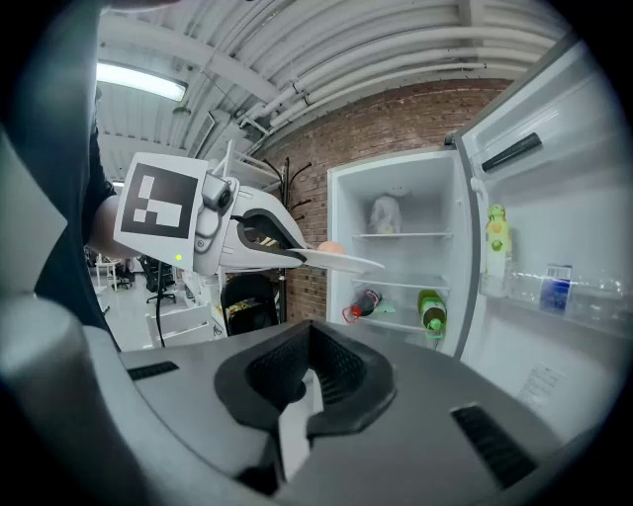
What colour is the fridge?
White
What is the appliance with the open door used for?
Keeping food and drinks cold
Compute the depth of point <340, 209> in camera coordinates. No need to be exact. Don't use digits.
Five hundred ninety-one millimetres
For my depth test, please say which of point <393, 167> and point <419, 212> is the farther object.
Point <419, 212>
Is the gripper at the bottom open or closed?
The gripper at the bottom looks closed.
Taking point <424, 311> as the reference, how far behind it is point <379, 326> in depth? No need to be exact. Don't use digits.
One hundred fifteen millimetres
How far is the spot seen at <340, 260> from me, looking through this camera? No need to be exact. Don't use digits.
One hundred ninety-one millimetres
